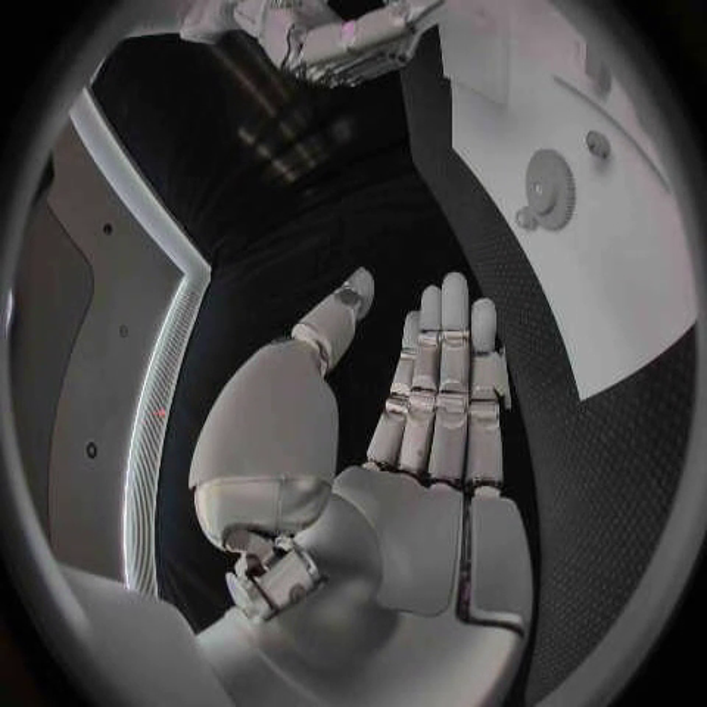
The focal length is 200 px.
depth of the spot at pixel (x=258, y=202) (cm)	114
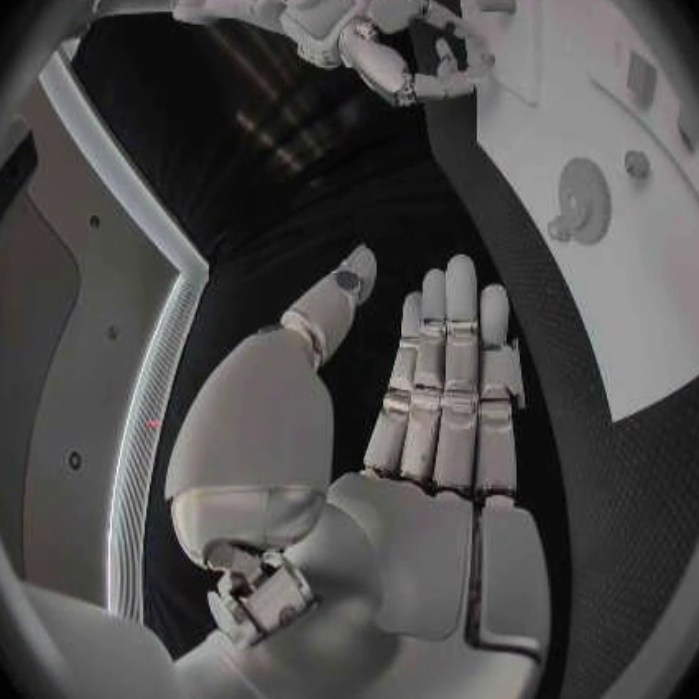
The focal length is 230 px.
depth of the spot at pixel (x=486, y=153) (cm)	27
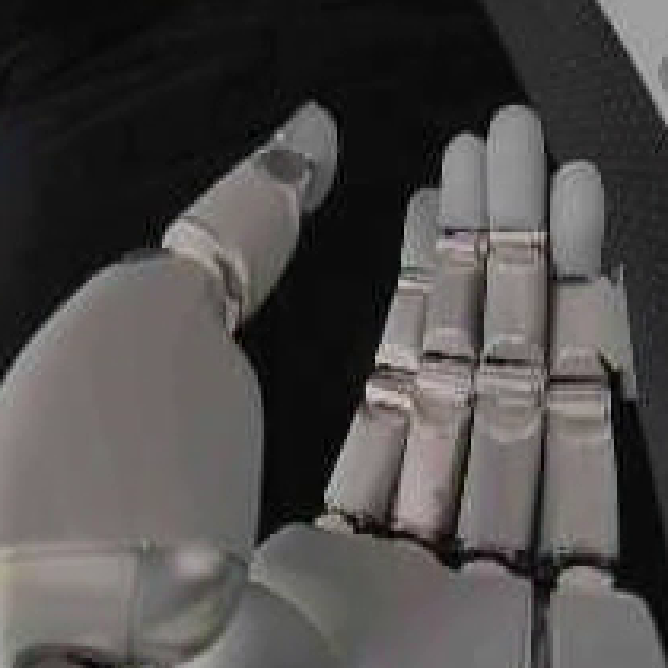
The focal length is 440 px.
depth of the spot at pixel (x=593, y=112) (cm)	28
